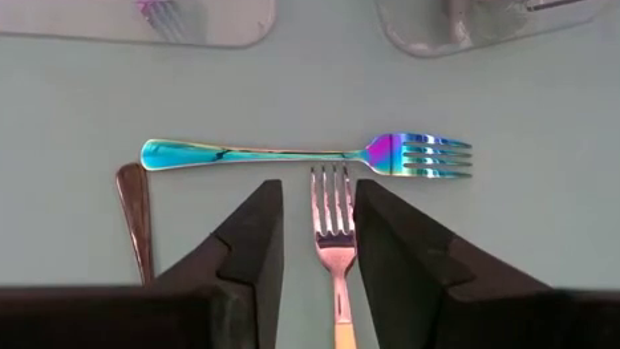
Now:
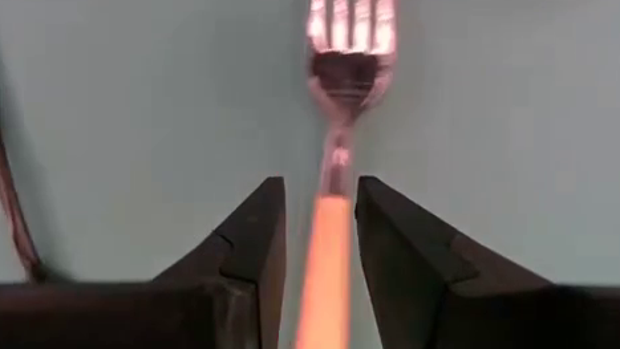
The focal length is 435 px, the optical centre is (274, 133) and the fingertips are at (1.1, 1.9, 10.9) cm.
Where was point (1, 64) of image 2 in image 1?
[157, 257]
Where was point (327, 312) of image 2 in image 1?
out of view
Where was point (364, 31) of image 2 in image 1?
[344, 225]
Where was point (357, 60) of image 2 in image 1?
[341, 238]
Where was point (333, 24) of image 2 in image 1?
[326, 221]
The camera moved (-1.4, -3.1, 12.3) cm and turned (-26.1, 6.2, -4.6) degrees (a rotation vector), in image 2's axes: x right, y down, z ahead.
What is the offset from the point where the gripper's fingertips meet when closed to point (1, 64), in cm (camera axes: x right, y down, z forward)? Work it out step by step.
Same point in image 1: (157, 257)
Lens distortion: small
With the camera's turn undone = (157, 257) rotated by (26.1, -6.2, 4.6) degrees = (105, 44)
Parallax in x = 105 − 1 = 104 px
Pixels from centre = 105 − 274 = -169 px
Depth = (focal length × move right − pixels from centre × move ahead) ÷ parallax = (435 × (-1.4) − (-169) × 12.3) ÷ 104 = (-609 − (-2078.7)) ÷ 104 = 1469.7 ÷ 104 = 14.1 cm
Right of the camera = (x − centre x) × depth ÷ focal length = (1 − 274) × 14.1 ÷ 435 = -8.8 cm
Down from the camera = (y − centre y) × depth ÷ focal length = (64 − 133) × 14.1 ÷ 435 = -2.2 cm
From the fingertips = (right, down, depth) − fingertips = (-8.8, -2.2, 14.1) − (1.1, 1.9, 10.9) = (-9.9, -4.1, 3.2) cm
If I closed now, would that point be between the fingertips? no
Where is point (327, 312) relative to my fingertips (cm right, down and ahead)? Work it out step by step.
Same point in image 1: out of view, so can't triangulate
Depth ≈ 15.3 cm
Right of the camera = (x − centre x) × depth ÷ focal length = (327 − 274) × 15.3 ÷ 435 = 1.9 cm
Down from the camera = (y − centre y) × depth ÷ focal length = (312 − 133) × 15.3 ÷ 435 = 6.3 cm
From the fingertips = (right, down, depth) − fingertips = (1.9, 6.3, 15.3) − (1.1, 1.9, 10.9) = (0.8, 4.4, 4.4) cm
If I closed now, would that point be between the fingertips? no
